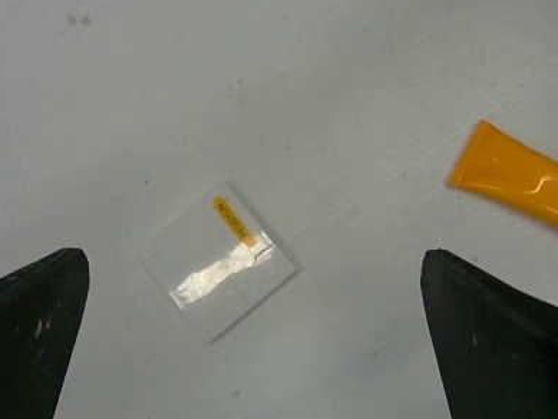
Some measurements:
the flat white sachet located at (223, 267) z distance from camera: 36 cm
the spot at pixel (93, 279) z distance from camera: 38 cm
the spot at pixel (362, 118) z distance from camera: 37 cm
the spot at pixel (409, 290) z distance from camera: 35 cm
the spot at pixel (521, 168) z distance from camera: 34 cm
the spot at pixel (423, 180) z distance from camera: 36 cm
